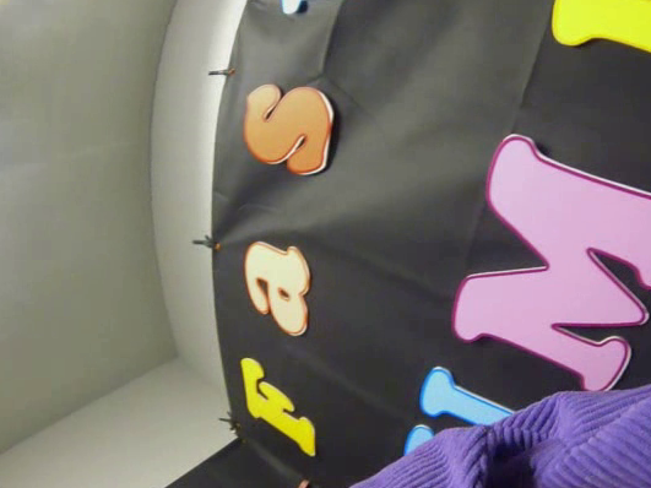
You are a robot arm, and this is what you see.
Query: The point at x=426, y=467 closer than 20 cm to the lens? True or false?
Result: True
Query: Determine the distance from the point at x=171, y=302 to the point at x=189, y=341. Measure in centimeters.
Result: 29.9
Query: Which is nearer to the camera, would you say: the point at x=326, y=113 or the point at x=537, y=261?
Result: point at x=537, y=261
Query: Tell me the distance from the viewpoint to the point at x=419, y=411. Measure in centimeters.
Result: 63.8
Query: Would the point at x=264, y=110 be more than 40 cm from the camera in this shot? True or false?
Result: True
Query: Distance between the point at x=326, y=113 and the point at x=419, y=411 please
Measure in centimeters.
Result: 63.6
